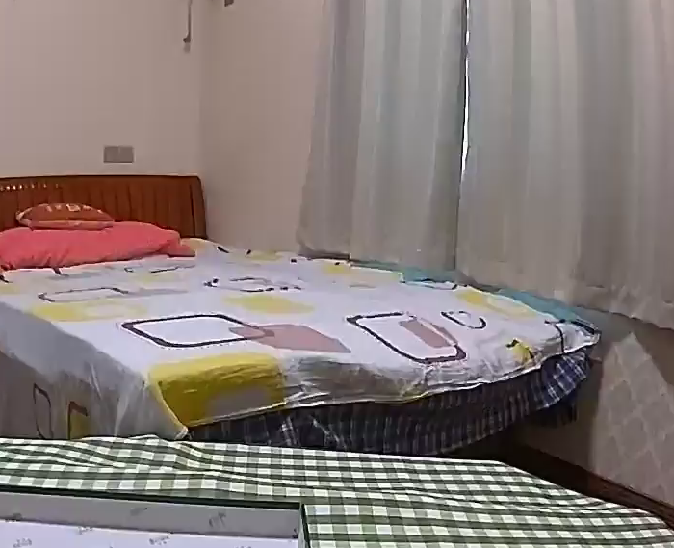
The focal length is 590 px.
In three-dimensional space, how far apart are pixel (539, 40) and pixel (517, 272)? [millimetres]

795 mm

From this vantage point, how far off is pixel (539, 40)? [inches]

70.9 in

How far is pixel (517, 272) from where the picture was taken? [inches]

74.4 in

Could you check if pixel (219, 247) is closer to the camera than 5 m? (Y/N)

Y

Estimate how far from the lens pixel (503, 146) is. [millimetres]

1926 mm

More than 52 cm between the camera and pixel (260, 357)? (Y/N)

Y

